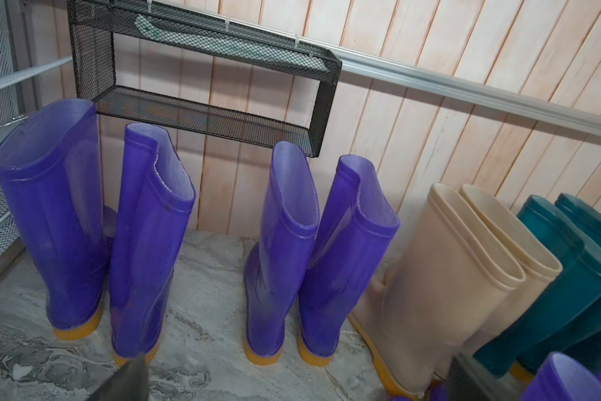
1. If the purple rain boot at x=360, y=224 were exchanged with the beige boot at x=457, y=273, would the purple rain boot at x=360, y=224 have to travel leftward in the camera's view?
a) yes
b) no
b
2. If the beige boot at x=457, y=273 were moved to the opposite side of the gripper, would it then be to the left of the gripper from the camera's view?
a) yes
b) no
a
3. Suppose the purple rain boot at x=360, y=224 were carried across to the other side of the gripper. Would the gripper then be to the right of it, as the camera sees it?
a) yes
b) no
a
